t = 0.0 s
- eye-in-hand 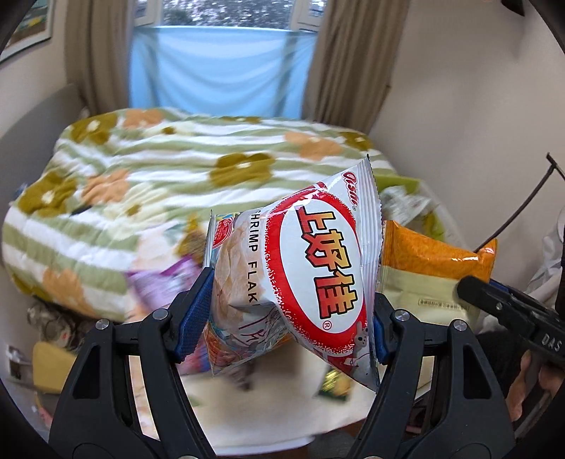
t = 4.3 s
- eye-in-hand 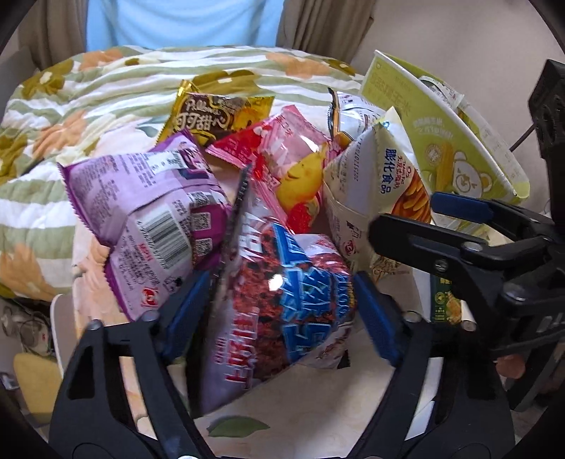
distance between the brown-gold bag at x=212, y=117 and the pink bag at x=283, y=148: 8.7 cm.
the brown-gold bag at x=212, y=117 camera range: 18.5 cm.
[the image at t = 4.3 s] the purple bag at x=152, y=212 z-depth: 9.7 cm.
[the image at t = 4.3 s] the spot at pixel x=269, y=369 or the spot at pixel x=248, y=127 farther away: The spot at pixel x=248, y=127.
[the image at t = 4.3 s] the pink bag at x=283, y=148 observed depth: 15.5 cm.
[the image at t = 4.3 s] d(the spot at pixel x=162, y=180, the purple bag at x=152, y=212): 2.1 cm.
